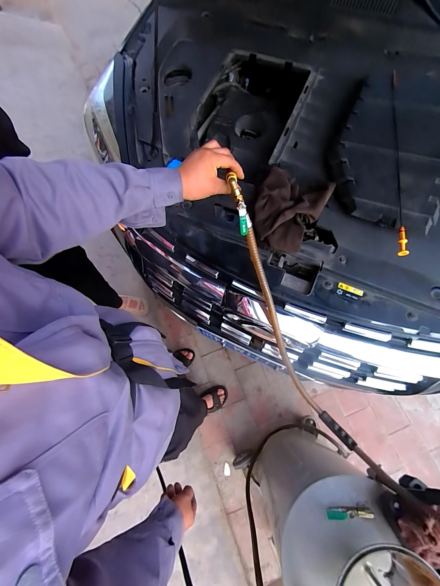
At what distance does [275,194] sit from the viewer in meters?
0.617

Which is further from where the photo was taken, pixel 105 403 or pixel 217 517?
pixel 217 517

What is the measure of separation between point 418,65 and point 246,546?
6.329ft

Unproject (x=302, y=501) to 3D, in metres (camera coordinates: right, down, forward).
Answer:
(0.222, 0.563, 0.647)

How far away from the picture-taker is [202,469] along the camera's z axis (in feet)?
3.984

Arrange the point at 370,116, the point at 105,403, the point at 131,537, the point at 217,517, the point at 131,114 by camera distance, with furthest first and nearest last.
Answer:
the point at 217,517 → the point at 131,114 → the point at 370,116 → the point at 131,537 → the point at 105,403

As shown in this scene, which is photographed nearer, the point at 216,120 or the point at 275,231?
the point at 275,231

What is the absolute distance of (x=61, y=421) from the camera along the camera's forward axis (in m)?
0.206

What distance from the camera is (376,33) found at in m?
0.751

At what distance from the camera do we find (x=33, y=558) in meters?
0.156

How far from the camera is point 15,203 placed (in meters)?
0.303

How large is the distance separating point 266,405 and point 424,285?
99.0 cm

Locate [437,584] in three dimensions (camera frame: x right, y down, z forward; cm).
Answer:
(39.9, 53.5, 43.9)

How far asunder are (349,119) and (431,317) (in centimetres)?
55.8

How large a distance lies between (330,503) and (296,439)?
20.47 inches

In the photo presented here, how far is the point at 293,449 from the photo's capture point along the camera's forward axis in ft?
3.548

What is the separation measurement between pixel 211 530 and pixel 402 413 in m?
1.127

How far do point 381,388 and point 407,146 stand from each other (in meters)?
0.673

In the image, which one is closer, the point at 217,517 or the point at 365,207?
the point at 365,207

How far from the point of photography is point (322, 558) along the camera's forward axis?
1.933 ft

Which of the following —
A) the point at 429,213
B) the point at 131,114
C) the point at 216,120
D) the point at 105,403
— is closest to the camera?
the point at 105,403

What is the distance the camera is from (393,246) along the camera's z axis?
23.22 inches

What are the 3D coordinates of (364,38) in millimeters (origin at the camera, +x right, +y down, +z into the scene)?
(455, -805, 756)
